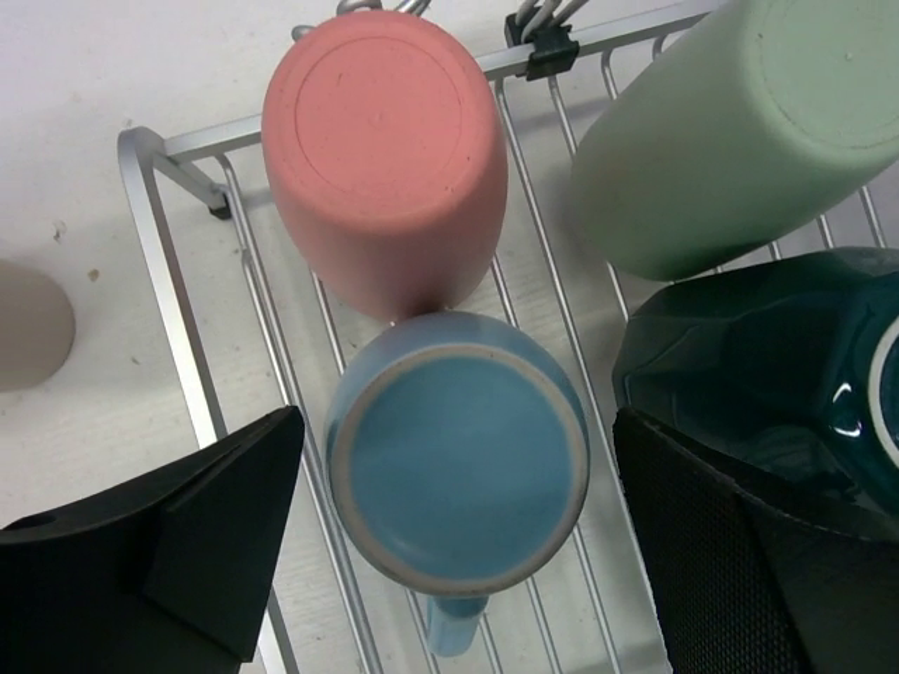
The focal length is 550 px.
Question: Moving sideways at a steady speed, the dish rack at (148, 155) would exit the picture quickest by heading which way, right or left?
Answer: left

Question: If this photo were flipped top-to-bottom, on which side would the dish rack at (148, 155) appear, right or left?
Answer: left

